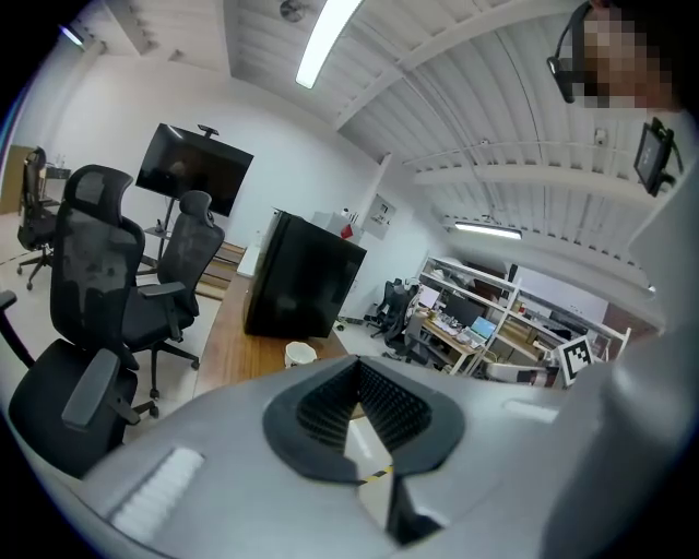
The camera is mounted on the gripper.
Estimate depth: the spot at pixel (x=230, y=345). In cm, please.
about 46.4 centimetres
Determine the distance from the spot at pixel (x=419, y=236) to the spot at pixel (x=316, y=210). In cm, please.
about 212.8 centimetres
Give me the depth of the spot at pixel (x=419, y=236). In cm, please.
about 315.6 centimetres
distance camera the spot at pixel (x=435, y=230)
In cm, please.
about 340.2 centimetres
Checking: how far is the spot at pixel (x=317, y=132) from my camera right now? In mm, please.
about 1775 millimetres
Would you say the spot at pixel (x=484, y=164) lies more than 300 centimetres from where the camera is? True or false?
false
